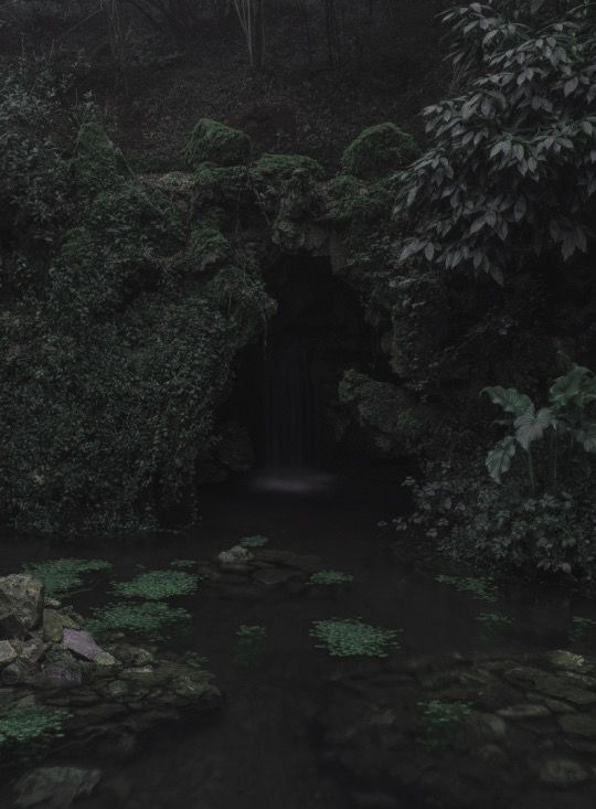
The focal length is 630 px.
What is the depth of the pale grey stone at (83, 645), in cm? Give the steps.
Edges: (62, 633), (101, 652)
Real span ≈ 33.8 cm
Apparent span = sqrt((101 - 62)^2 + (652 - 633)^2) = 43 px
Depth = focal length * real span / apparent span = 630 * 33.8 / 43 = 495.2 cm
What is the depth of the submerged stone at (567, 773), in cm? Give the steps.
Edges: (539, 772), (589, 772)
Real span ≈ 29.6 cm
Apparent span = 589 - 539 = 50 px
Depth = focal length * real span / apparent span = 630 * 29.6 / 50 = 373.0 cm
